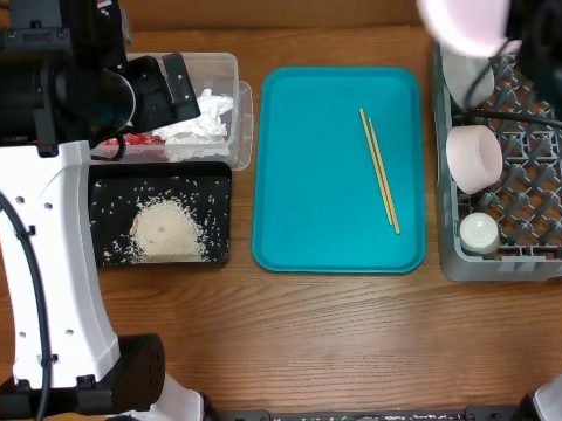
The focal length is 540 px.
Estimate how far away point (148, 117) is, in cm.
52.8
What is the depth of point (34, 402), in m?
0.426
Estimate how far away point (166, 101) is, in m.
0.524
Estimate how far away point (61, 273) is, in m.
0.374
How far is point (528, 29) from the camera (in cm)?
45.7
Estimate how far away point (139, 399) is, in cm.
43.8
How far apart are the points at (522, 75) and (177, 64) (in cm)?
33.7
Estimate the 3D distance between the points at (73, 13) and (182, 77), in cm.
13.3
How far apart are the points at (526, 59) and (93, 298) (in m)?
0.412
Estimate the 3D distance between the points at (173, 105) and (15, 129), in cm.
19.8
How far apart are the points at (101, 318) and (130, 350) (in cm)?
4.7
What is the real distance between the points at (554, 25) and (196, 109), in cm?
34.1
